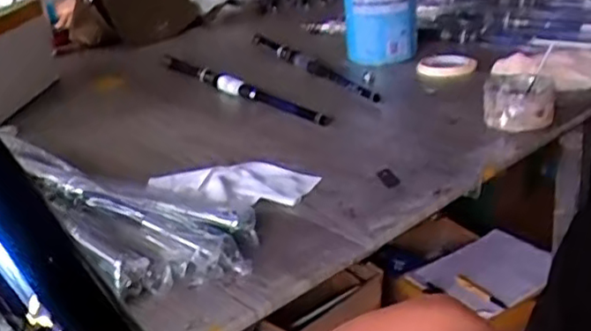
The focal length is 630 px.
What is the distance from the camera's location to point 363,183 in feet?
2.173

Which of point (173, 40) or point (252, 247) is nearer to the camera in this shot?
point (252, 247)

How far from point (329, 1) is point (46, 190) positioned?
3.464 feet

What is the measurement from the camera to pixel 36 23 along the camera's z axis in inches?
46.72

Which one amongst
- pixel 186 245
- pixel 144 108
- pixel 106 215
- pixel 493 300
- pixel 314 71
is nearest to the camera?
pixel 186 245

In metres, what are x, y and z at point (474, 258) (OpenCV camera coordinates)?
(0.407, 0.212, 1.426)

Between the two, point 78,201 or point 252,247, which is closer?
point 252,247

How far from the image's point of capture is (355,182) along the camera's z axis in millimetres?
658

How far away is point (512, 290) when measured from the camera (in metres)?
1.317

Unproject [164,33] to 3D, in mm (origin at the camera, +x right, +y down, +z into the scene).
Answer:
(-296, -298, 1413)

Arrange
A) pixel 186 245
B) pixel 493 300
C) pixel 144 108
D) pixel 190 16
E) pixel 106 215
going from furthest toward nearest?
1. pixel 190 16
2. pixel 493 300
3. pixel 144 108
4. pixel 106 215
5. pixel 186 245

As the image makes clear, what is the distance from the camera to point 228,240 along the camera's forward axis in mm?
535

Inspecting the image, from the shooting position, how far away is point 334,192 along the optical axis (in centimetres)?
64.7

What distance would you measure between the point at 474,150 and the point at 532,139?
88 mm

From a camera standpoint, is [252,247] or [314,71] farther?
[314,71]

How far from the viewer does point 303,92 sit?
1.081m

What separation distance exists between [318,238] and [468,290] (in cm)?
85.1

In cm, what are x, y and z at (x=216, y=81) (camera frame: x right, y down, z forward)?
(-12.7, -13.6, 100.8)

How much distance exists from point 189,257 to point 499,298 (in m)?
0.968

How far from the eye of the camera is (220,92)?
3.336ft

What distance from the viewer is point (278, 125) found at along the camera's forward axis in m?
0.823

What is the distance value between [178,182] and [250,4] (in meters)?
0.966

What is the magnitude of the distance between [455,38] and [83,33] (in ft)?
2.688
